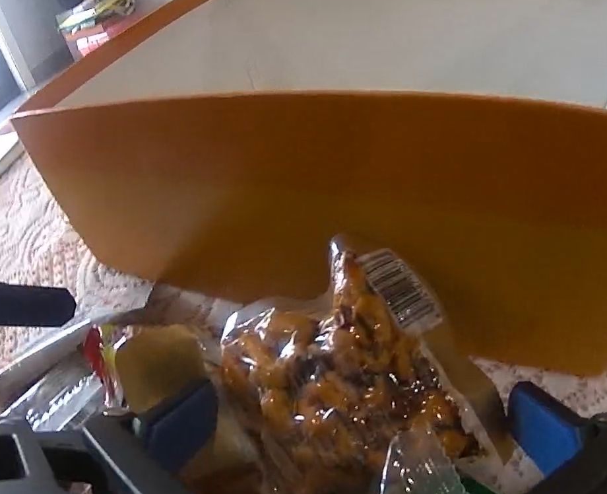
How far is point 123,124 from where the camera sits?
7.30 inches

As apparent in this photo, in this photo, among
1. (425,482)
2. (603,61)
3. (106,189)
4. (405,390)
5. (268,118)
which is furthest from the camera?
(603,61)

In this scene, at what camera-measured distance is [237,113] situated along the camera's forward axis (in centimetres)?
15.6

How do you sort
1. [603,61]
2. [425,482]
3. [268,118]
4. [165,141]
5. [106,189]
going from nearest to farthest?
1. [425,482]
2. [268,118]
3. [165,141]
4. [106,189]
5. [603,61]

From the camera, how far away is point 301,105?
0.469ft

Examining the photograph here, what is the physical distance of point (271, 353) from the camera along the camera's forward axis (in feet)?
0.480

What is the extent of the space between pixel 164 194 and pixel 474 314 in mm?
137

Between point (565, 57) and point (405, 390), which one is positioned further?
point (565, 57)

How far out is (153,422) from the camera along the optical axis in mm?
96

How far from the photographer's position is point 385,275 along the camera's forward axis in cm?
15.1

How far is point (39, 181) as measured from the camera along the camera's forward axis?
1.385 ft

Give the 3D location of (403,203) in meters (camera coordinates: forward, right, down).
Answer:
(0.154, 0.031, -0.014)

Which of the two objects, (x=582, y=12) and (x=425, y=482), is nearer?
(x=425, y=482)

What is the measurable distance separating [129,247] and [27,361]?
0.086 metres

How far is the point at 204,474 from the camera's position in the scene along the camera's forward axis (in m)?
0.143

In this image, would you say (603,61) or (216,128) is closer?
(216,128)

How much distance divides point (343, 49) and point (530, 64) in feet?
0.452

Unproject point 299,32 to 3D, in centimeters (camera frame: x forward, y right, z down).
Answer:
(35.6, -0.7, -16.5)

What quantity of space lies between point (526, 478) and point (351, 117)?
5.03 inches

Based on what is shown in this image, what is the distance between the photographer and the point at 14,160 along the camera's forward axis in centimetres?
48.3

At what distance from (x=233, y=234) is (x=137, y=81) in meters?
0.148

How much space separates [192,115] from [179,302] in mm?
126

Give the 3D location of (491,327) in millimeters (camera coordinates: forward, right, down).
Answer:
(178, 72, 31)
